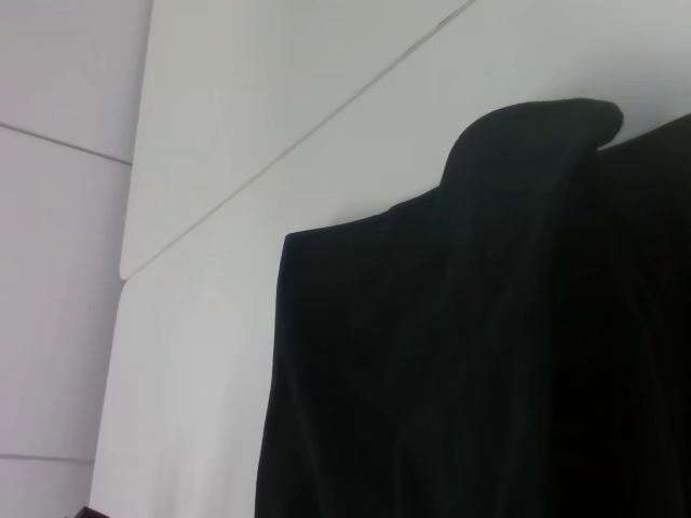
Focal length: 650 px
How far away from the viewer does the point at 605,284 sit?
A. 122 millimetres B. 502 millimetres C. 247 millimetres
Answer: C.
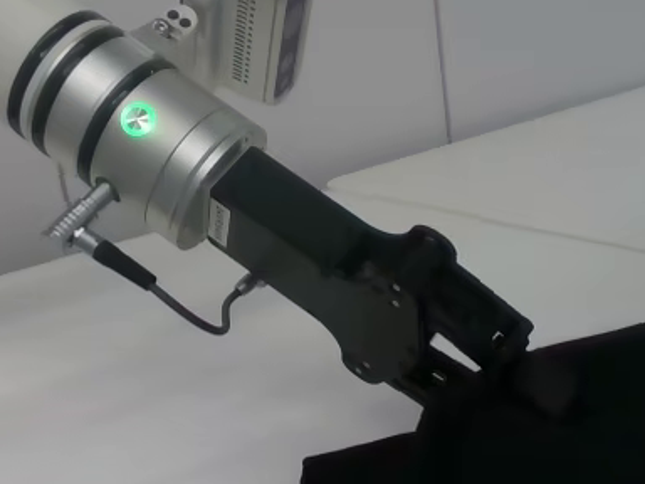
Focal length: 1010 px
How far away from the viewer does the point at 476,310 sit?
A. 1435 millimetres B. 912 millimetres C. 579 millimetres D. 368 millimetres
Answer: D.
